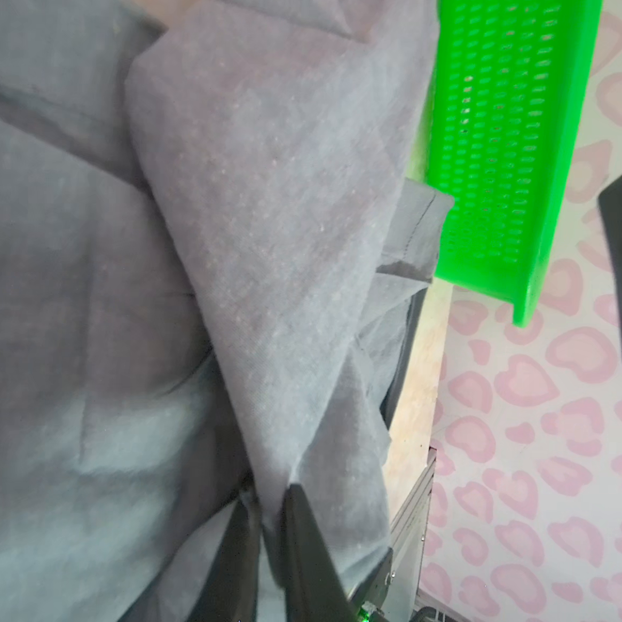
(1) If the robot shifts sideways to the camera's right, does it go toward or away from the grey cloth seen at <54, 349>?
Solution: away from
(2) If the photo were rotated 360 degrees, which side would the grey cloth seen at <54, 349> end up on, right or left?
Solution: left
